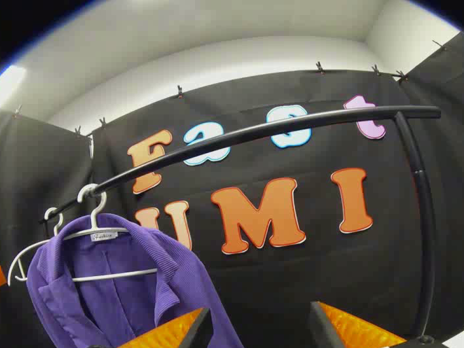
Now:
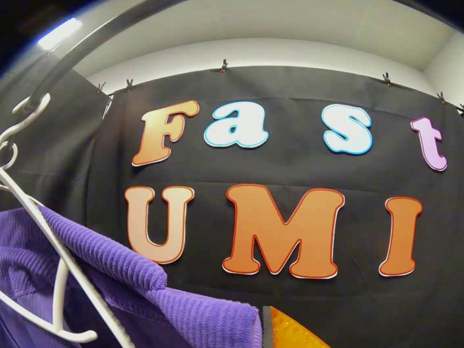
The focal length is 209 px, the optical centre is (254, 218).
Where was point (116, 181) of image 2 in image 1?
[124, 208]
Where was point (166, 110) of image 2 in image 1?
[145, 142]
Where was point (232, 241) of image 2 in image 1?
[223, 231]
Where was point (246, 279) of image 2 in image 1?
[242, 256]
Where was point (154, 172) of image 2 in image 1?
[152, 195]
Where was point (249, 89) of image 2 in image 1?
[205, 110]
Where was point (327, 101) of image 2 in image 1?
[269, 106]
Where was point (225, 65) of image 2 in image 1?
[180, 90]
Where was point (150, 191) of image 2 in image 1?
[155, 210]
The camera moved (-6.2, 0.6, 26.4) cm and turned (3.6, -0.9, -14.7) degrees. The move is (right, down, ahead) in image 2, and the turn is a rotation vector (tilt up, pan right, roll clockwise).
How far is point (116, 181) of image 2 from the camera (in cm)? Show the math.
Match in image 1: (124, 208)
Lens distortion: too large to triangulate
Estimated depth: about 81.5 cm
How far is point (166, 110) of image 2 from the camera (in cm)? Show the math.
Match in image 1: (145, 142)
Lens distortion: too large to triangulate
Estimated depth: about 85.6 cm
